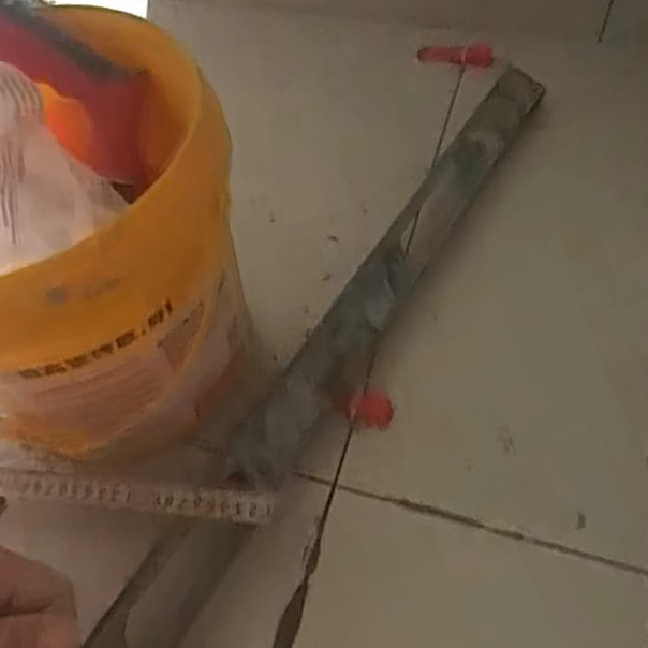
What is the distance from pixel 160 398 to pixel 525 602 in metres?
0.30

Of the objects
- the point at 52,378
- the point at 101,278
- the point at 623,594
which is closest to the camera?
the point at 101,278

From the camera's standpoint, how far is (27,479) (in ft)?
1.45

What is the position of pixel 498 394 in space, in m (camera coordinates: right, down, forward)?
(0.134, 0.054, 0.479)

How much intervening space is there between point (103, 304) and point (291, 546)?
0.23 m

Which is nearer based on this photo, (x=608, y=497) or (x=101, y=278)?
(x=101, y=278)

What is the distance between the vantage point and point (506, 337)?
474 millimetres

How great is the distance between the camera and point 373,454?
0.48 meters

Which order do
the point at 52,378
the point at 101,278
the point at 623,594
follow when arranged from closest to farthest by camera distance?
the point at 101,278
the point at 52,378
the point at 623,594

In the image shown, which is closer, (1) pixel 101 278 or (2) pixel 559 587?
(1) pixel 101 278

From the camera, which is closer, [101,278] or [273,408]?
[101,278]

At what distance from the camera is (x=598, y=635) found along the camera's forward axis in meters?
0.43

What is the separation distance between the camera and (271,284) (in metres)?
0.58

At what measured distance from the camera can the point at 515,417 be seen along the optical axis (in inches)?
18.77

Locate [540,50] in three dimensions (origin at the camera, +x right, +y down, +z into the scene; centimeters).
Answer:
(24.7, -31.1, 71.2)

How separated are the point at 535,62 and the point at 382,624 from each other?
0.61 meters

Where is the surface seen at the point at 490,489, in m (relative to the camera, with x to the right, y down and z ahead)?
(0.128, 0.127, 0.479)

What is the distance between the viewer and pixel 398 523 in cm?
46.2

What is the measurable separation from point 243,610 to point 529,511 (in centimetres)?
22.2

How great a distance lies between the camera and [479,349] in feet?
1.57

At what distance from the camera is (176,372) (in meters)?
0.40

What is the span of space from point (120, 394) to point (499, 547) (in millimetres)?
295

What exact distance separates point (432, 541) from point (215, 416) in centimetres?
19.2
